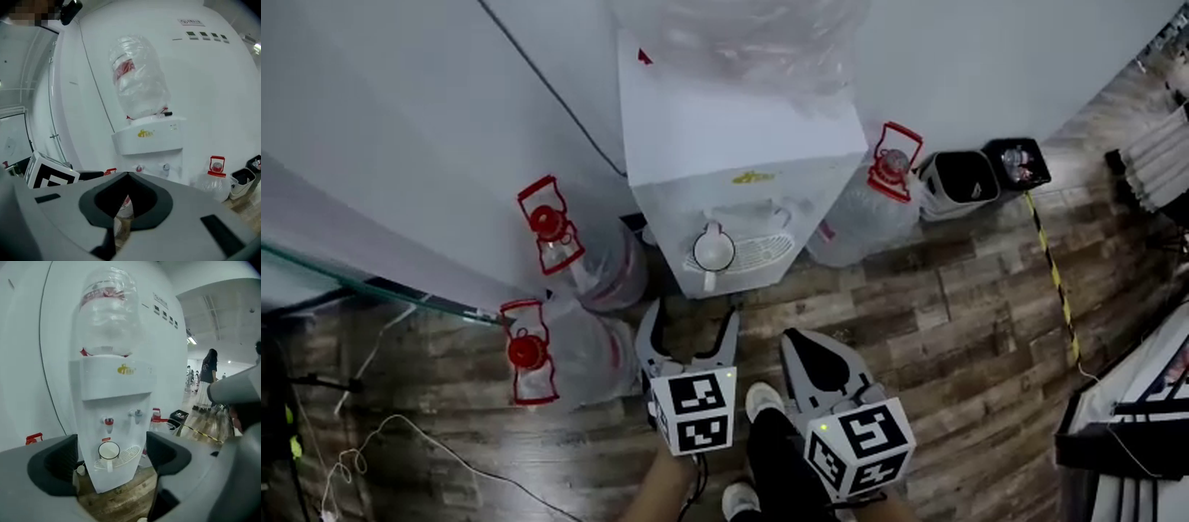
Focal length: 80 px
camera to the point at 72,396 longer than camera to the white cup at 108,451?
Nope.
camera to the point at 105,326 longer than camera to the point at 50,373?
Nope.
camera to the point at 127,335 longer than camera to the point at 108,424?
Yep.
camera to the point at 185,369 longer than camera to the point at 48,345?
Yep.
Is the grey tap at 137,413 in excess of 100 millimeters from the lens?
Yep.
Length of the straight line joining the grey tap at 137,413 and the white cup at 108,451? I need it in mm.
About 175 millimeters.
